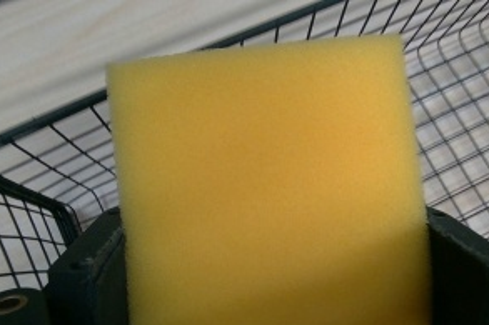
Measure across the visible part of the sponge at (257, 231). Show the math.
Actual span ~ 6.7 cm
Edge pixels: (126, 244), (425, 215)
Span in pixels = sqrt((425 - 126)**2 + (244 - 215)**2) = 300 px
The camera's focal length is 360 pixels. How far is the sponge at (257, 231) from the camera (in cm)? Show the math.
Depth = focal length * actual span / span in pixels = 360 * 6.7 / 300 = 8.0 cm
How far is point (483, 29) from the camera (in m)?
0.197
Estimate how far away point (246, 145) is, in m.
0.077
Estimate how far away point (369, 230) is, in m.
0.079
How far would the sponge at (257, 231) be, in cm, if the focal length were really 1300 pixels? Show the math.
Depth = focal length * actual span / span in pixels = 1300 * 6.7 / 300 = 29.0 cm
